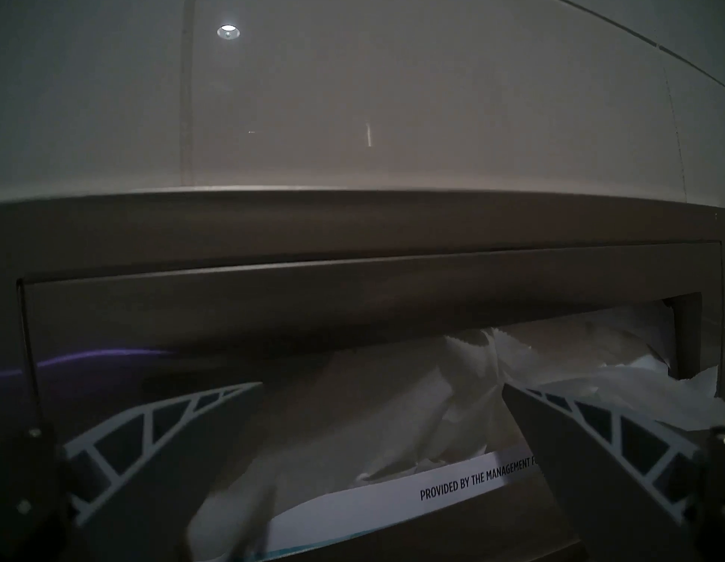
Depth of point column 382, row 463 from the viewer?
Somewhere near 157 mm.
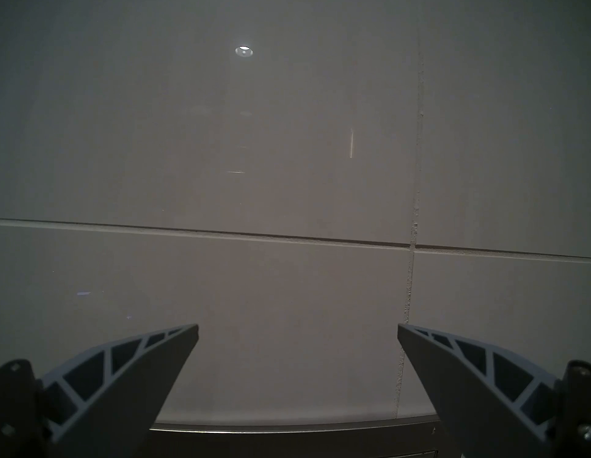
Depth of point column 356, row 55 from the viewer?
Somewhere near 190 mm.
